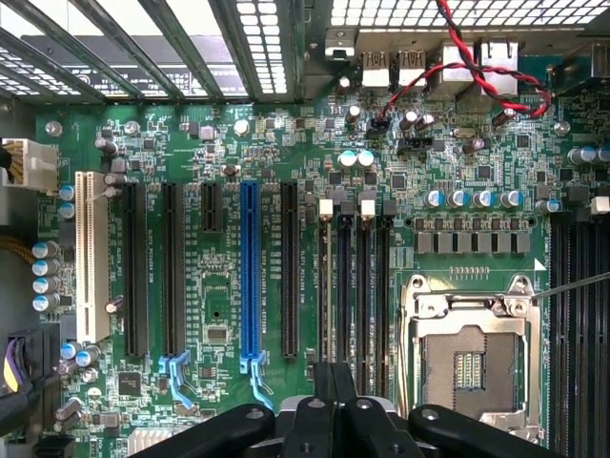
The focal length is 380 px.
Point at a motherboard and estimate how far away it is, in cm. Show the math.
Pixel: (246, 245)
Edges: (56, 278), (552, 265)
Size in pixels = sqrt((552 - 56)**2 + (278 - 265)**2) = 496 px
Real size ~ 26.5 cm
Distance = focal length * real size / size in pixels = 380 * 26.5 / 496 = 20.3 cm
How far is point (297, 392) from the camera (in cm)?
20.1
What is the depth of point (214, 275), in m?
0.200
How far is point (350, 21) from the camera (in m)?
0.157
